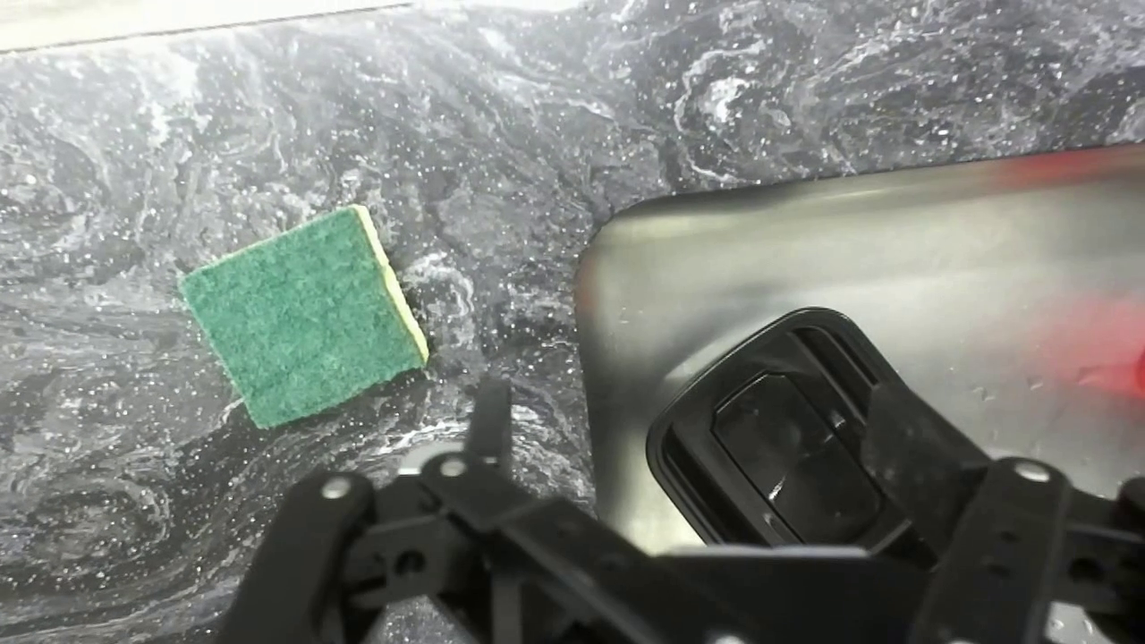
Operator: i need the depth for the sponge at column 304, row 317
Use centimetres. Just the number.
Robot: 26.5
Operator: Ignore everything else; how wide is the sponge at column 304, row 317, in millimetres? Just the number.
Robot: 78
